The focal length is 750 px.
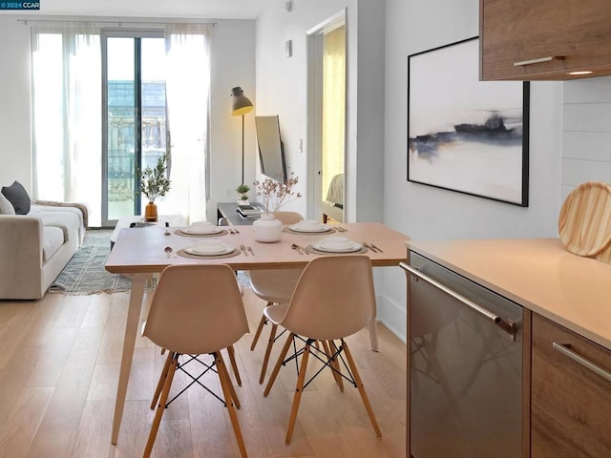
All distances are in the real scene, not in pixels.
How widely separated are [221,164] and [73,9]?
263cm

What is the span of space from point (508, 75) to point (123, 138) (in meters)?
8.02

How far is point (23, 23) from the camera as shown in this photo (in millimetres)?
9266

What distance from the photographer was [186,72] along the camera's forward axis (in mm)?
9656

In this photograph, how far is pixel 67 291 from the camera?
6.00 meters

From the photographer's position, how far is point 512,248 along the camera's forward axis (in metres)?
2.46

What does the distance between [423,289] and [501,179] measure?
1095 mm

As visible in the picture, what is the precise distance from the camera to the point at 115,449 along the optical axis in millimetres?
3092

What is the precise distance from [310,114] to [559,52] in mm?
4212

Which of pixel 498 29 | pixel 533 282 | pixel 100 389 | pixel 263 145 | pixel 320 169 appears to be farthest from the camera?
pixel 263 145

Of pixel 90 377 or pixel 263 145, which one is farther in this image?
pixel 263 145

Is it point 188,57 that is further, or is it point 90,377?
point 188,57

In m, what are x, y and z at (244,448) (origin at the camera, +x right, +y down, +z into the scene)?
(-0.24, 0.88, 3.00)

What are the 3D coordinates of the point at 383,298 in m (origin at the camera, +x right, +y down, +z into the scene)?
(0.53, 0.47, 5.06)

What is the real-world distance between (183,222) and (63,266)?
1490 mm

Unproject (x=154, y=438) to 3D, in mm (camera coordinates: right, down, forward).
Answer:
(-602, 833, 2973)

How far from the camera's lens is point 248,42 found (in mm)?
9820

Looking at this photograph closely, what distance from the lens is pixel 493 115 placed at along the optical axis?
3.43 metres

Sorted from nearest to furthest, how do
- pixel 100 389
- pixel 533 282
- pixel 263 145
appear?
pixel 533 282
pixel 100 389
pixel 263 145

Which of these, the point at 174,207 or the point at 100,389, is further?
the point at 174,207

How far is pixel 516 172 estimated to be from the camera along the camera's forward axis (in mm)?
3197

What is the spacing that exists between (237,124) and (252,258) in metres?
7.00

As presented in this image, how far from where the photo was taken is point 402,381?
154 inches
